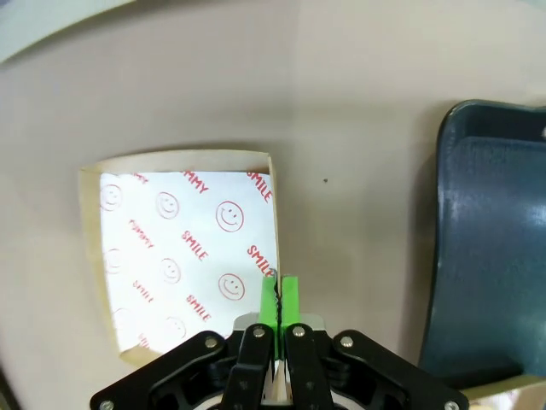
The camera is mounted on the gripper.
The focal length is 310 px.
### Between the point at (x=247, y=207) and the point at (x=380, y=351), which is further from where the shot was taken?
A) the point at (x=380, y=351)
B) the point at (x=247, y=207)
B)

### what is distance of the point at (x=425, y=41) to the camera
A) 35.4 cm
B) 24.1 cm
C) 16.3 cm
C)

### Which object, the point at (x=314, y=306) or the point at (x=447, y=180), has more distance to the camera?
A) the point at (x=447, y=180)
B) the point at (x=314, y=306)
B)

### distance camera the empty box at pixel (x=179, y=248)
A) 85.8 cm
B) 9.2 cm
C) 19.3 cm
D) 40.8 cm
C)

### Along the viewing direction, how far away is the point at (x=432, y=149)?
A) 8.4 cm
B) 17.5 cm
B)

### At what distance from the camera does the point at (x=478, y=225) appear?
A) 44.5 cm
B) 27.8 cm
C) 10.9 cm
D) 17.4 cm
D)

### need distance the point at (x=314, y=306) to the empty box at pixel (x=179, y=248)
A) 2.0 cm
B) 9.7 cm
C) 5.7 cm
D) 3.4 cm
B)

